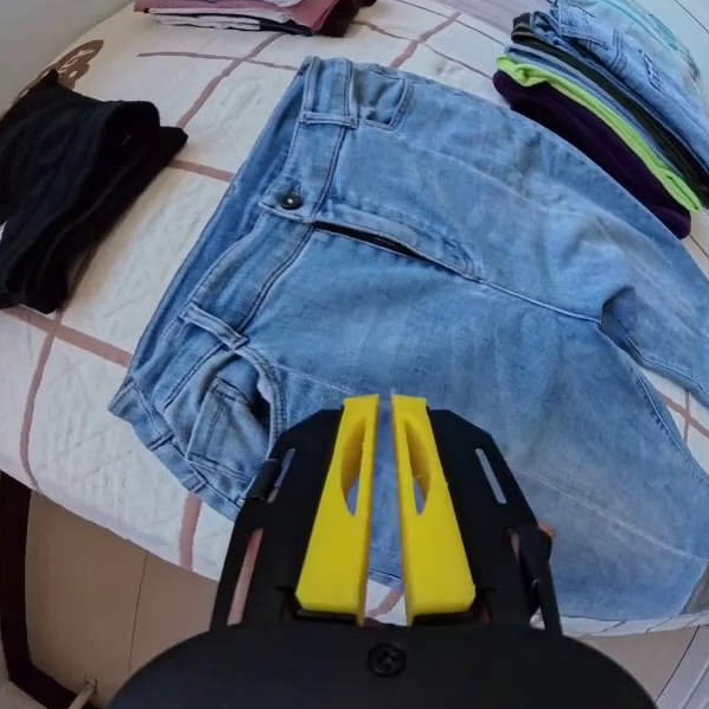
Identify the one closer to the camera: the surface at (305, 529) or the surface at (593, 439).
surface at (305, 529)
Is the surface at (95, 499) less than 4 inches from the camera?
no
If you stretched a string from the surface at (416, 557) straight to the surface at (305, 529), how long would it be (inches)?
1.1
